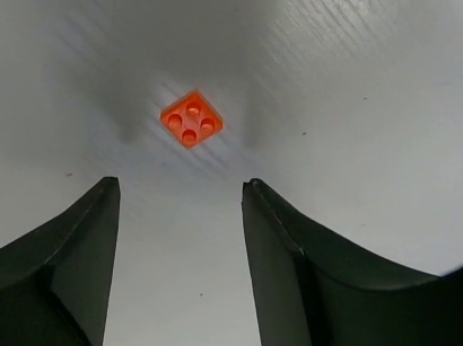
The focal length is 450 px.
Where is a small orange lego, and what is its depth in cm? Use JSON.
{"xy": [191, 117], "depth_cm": 15.5}
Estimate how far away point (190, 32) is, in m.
0.140
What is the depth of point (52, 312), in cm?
7.3
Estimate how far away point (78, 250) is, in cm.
9.0
